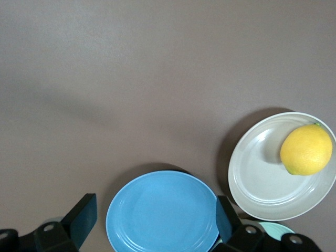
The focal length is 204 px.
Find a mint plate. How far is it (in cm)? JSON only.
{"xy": [276, 229], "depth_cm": 37.7}
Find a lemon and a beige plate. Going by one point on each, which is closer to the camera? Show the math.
Lemon: at (306, 150), depth ≈ 30.4 cm
Beige plate: at (257, 178), depth ≈ 36.2 cm
Compare the depths: 30.4 < 36.2
Closer to the camera: lemon
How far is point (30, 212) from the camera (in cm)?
34.6
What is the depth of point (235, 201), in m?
0.376
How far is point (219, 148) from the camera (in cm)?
35.2
